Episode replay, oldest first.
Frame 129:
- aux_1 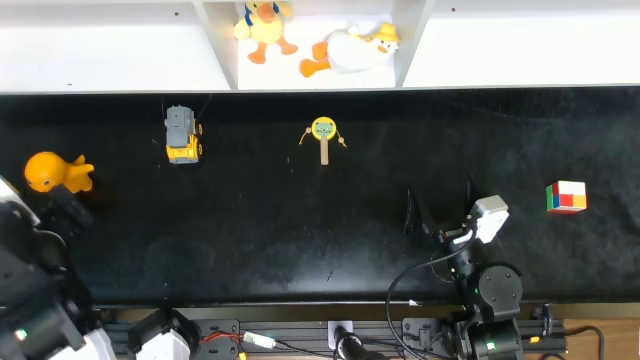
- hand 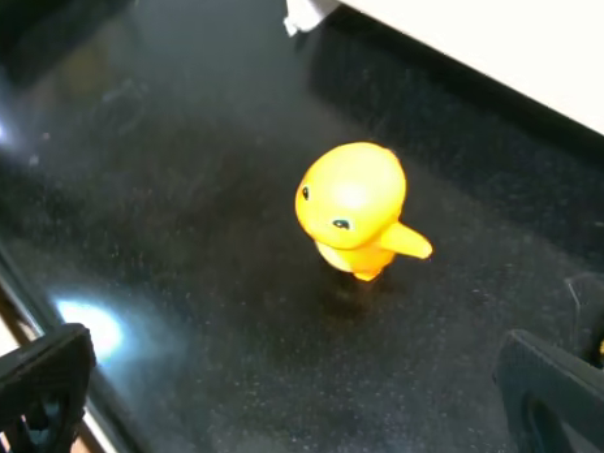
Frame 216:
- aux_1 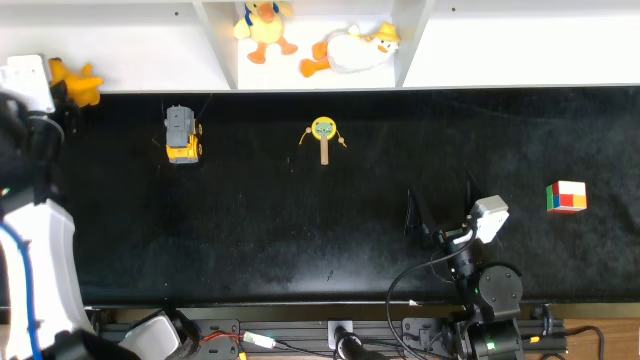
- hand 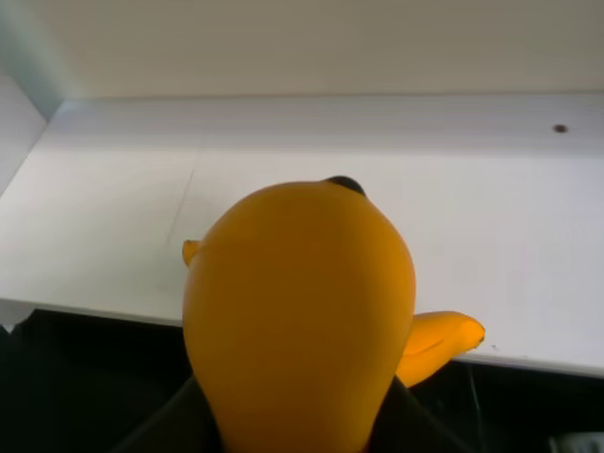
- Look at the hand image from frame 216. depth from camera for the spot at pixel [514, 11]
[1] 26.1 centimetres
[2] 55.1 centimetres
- [1]
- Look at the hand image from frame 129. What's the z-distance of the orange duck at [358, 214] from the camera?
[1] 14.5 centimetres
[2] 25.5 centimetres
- [2]
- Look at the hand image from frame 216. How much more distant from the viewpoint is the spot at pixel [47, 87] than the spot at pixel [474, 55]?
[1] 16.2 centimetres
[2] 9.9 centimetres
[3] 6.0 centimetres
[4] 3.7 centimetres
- [3]
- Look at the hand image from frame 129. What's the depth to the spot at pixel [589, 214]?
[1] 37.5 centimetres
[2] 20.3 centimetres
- [1]
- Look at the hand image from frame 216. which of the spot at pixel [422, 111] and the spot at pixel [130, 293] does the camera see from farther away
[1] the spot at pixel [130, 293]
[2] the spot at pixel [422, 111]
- [2]
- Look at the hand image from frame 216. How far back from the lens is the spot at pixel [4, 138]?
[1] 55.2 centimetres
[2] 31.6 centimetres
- [2]
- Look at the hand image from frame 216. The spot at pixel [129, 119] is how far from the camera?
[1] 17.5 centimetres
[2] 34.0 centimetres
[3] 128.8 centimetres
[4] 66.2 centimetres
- [2]
